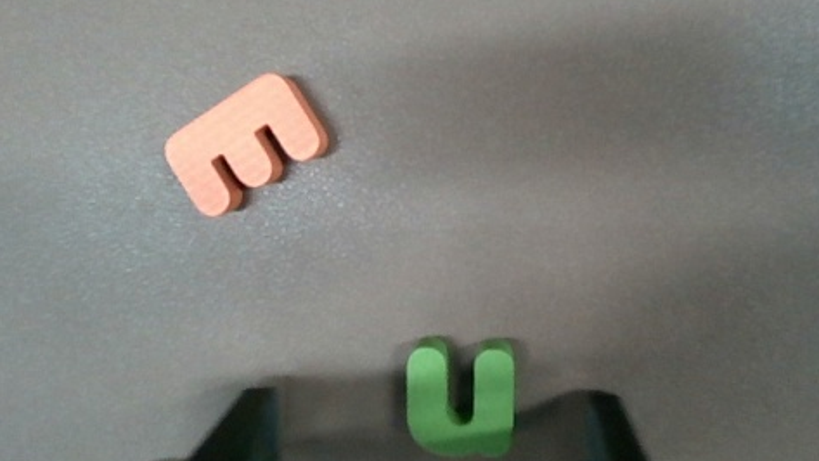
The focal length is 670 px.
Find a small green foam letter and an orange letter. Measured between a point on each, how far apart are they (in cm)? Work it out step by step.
Small green foam letter: at (442, 430), depth ≈ 14.7 cm
Orange letter: at (231, 132), depth ≈ 14.5 cm
Gap in the image plane ≈ 8.0 cm
Depth gap = 14.7 - 14.5 = 0.2 cm
Distance = sqrt(gap in the image plane^2 + depth gap^2) = sqrt(8.0^2 + 0.2^2) = 8.0 cm
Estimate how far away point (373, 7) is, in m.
0.148
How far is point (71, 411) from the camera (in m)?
0.158
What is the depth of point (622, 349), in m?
0.150
